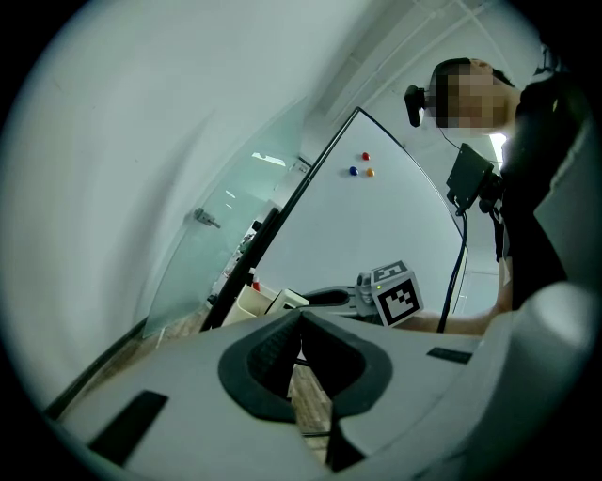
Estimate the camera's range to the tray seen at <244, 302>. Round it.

roughly 9 in

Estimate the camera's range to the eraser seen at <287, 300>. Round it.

roughly 9 in

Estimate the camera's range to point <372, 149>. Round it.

roughly 17 in

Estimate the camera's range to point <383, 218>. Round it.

roughly 16 in

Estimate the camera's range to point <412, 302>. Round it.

roughly 6 in

